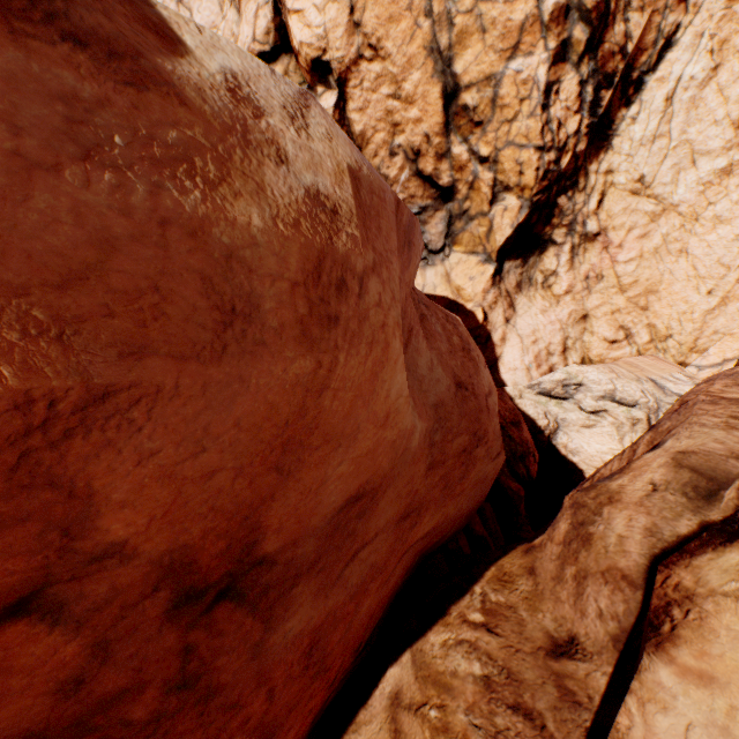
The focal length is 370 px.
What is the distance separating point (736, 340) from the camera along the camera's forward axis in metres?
19.6

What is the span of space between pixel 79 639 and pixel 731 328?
2775 centimetres

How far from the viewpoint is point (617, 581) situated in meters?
4.85

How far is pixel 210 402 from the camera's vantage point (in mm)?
1883

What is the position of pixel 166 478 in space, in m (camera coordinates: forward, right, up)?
(1.91, -1.05, -0.56)

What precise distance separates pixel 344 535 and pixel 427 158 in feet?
67.1

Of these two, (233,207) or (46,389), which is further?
(233,207)

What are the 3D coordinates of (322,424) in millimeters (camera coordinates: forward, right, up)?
(2797, -354, -415)

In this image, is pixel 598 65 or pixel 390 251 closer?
pixel 390 251

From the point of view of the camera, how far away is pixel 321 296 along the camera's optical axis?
244 cm

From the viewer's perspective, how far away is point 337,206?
2764 mm

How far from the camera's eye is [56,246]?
1.31m

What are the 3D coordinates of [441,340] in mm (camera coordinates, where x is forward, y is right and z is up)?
(6469, 1263, 515)

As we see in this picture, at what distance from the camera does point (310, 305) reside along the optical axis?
235cm

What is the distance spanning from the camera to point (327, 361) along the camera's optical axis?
2.50 meters

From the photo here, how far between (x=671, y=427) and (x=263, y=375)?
876cm

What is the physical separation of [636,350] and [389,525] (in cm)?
2208

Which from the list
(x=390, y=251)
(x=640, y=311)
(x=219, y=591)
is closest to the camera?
(x=219, y=591)

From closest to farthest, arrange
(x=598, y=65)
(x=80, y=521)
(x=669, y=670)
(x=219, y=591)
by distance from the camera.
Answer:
(x=80, y=521)
(x=669, y=670)
(x=219, y=591)
(x=598, y=65)

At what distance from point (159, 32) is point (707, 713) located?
16.2 ft

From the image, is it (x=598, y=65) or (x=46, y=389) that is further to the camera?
(x=598, y=65)

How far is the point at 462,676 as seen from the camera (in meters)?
4.67

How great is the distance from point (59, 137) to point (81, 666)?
2785 millimetres
